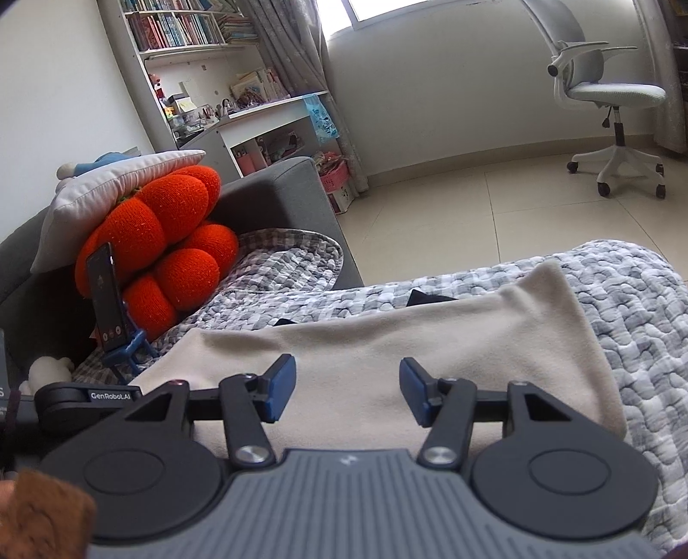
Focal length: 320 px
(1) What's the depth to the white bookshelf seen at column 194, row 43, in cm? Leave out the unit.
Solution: 115.2
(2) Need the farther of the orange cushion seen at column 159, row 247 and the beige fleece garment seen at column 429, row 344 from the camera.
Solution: orange cushion
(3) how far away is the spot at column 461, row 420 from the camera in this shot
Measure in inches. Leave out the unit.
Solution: 2.7
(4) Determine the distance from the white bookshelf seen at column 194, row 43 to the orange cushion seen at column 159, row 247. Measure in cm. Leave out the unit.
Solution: 143.4
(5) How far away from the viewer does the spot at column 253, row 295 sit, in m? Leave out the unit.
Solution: 0.498
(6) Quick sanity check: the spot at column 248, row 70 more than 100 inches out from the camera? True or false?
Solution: False
